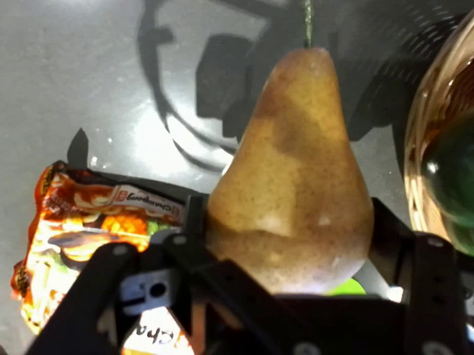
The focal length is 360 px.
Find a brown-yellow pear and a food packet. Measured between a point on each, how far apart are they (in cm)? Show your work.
Brown-yellow pear: at (290, 208), depth ≈ 13.2 cm
Food packet: at (97, 211), depth ≈ 22.3 cm
Gap across the image ≈ 10.1 cm
Depth gap = 22.3 − 13.2 = 9.1 cm
Total distance = √(gap across the image² + depth gap²) = √(10.1² + 9.1²) = 13.6 cm
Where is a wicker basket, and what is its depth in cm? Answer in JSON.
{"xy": [455, 90], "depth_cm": 21.6}
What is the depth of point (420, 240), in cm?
12.3
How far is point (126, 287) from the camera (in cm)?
10.2
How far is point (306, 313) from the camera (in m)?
0.090
